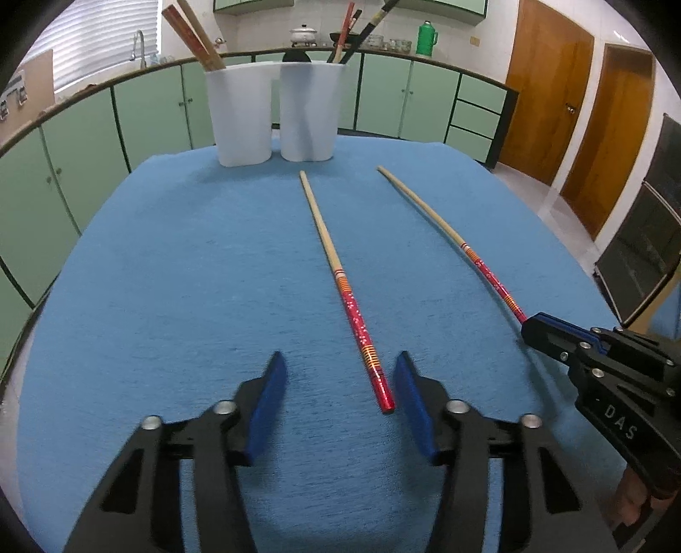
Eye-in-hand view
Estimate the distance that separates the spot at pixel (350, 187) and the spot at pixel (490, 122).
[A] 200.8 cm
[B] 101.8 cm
[A]
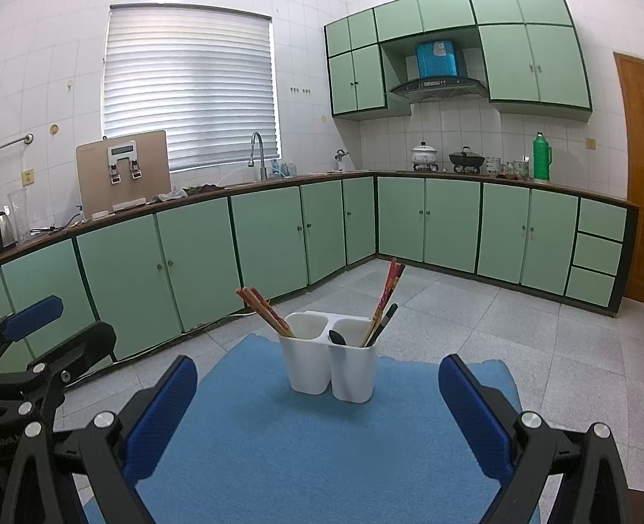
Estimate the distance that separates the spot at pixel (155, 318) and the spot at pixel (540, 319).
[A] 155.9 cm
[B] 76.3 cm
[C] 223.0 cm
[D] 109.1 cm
[C]
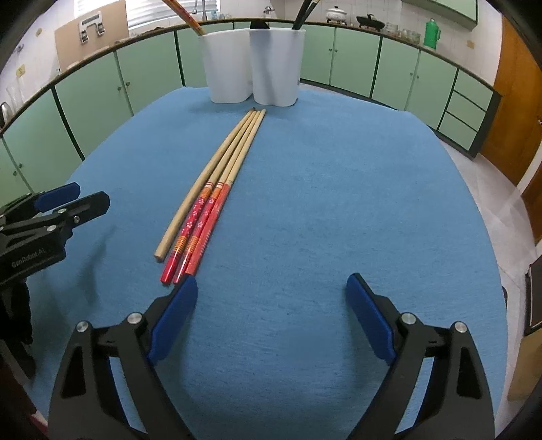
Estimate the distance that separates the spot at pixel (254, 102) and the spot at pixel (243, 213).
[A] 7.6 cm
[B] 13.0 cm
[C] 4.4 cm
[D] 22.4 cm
[D]
